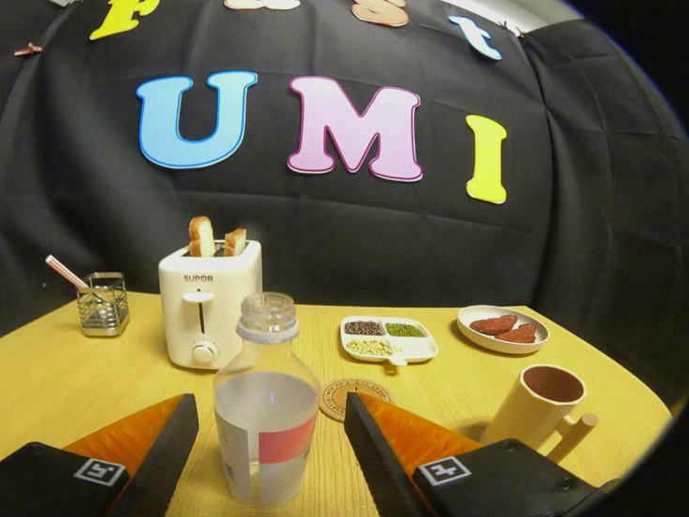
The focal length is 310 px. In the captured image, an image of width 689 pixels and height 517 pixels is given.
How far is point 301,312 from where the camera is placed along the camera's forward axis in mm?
569

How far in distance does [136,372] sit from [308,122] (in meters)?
0.675

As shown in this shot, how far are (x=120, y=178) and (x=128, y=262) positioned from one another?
236mm

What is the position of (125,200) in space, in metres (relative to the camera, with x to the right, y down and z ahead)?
(-0.490, -0.164, 0.561)

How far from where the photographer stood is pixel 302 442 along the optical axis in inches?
5.25

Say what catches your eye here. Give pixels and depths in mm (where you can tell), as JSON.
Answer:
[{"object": "cream cup", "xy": [537, 406]}, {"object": "small wire holder", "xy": [104, 303]}, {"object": "bottle", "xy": [265, 403], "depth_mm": 121}, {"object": "white toaster", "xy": [207, 313], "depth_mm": 303}, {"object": "desk", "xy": [47, 382], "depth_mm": 201}, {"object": "oval plate", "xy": [503, 328], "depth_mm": 530}]

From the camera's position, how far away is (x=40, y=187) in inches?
18.77

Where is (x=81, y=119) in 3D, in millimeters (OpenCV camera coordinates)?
(-636, -439, 488)

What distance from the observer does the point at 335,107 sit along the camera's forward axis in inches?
26.34

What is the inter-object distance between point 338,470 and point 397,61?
1000 mm

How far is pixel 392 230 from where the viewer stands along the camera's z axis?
75.0cm

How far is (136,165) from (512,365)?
88.5cm

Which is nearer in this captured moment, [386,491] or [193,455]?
[386,491]

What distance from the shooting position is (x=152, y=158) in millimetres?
573

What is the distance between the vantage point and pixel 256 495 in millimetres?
136

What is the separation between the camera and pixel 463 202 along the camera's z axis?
2.618 ft

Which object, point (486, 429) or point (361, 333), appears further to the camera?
point (361, 333)

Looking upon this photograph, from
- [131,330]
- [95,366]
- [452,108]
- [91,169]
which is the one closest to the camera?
[95,366]
